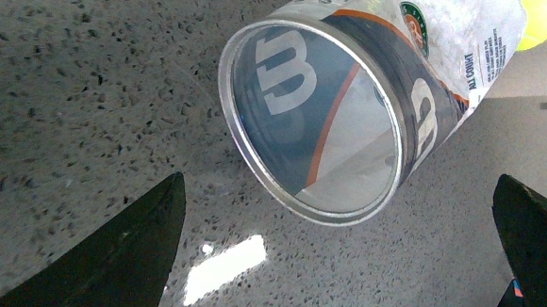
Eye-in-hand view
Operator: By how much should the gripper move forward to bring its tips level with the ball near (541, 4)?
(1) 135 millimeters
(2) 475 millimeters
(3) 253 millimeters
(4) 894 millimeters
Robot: 3
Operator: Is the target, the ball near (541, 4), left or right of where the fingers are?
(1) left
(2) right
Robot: 2
